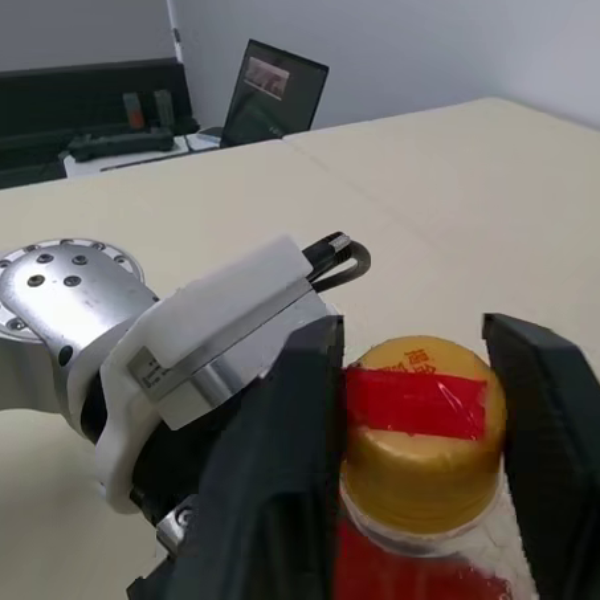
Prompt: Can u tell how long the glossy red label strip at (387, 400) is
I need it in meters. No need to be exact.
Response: 0.02 m

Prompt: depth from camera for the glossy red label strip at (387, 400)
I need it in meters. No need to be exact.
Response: 0.08 m

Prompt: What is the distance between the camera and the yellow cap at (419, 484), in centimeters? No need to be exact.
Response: 8 cm

